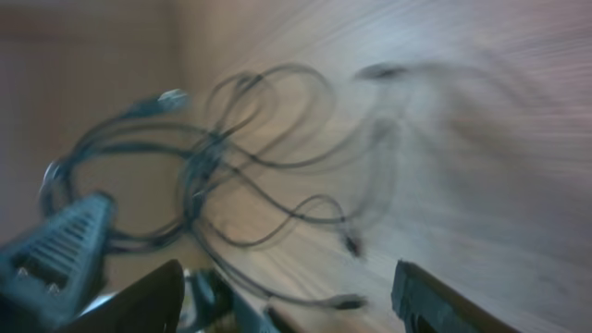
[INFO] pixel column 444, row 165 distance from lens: 24.4 cm
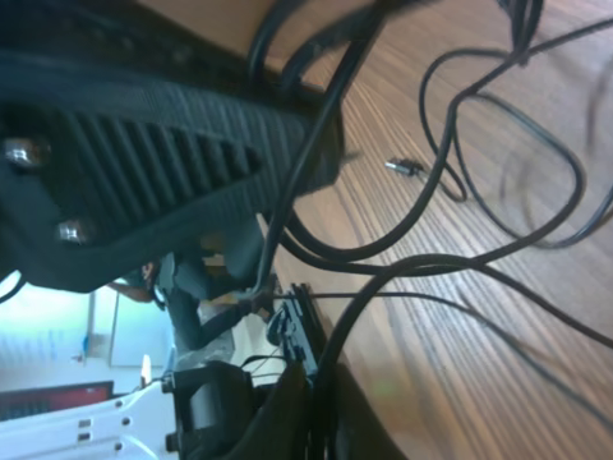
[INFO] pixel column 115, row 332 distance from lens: 295.0 cm
